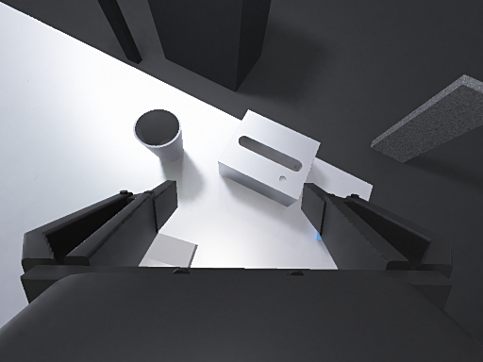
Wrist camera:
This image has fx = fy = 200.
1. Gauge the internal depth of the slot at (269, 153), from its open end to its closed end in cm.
4
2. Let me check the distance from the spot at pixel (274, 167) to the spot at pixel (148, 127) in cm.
23
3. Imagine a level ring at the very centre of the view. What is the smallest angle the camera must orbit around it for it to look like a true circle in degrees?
19
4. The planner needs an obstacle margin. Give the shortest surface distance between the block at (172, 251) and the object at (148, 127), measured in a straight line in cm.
13
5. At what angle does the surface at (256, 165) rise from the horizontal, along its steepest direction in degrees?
0
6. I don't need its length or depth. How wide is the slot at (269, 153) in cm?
2
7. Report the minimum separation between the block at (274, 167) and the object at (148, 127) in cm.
7
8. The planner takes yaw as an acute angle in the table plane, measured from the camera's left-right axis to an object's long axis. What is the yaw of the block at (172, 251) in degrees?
16
